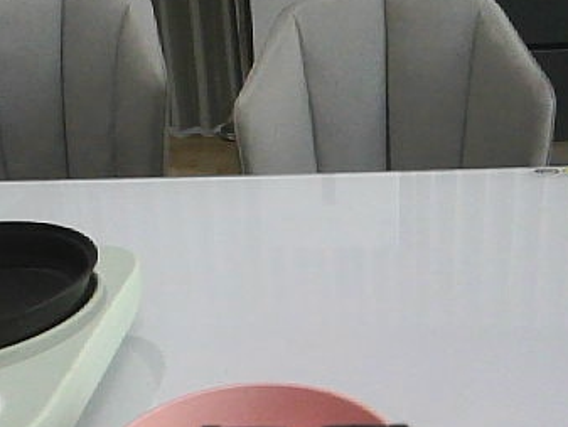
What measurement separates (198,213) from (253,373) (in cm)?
32.3

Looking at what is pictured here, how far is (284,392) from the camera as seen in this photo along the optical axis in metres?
0.395

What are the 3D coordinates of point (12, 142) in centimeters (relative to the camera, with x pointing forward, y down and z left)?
(166.4, -13.9, 53.6)

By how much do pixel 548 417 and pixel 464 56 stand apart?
916 millimetres

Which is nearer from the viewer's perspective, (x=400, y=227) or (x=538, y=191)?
(x=400, y=227)

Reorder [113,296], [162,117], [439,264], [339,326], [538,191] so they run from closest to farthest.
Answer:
[113,296], [339,326], [439,264], [538,191], [162,117]

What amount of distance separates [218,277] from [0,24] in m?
1.142

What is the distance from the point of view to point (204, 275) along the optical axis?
0.676m

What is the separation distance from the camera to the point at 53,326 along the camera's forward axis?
0.465 meters

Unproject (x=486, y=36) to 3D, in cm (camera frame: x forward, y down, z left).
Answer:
(127.5, -26.6, -30.5)

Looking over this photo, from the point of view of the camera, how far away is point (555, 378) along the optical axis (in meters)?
0.501

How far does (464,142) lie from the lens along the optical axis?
130.4cm

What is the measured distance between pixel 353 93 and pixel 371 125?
0.059 meters

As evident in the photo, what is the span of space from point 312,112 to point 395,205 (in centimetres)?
52.6

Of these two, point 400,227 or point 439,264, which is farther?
point 400,227

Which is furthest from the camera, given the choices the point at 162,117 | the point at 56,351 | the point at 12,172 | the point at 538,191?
the point at 12,172

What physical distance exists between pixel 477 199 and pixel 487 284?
8.06 inches

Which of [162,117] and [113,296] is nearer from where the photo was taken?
[113,296]

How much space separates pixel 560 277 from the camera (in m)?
0.639

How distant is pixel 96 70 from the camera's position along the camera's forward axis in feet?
5.290

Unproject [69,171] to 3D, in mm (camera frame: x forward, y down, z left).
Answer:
(1693, -84, 433)

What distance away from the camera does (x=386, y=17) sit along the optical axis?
1348 millimetres

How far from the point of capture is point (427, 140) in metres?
1.329
